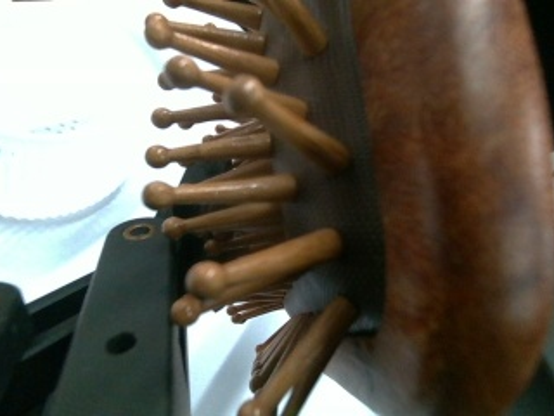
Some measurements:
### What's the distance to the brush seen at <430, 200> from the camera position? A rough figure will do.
2 inches

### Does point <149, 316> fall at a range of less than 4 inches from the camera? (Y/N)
Y

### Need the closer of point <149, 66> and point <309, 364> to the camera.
Point <309, 364>

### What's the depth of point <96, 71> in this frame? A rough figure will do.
14 inches

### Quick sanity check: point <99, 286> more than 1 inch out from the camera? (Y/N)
Y

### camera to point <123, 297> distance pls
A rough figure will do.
3 inches

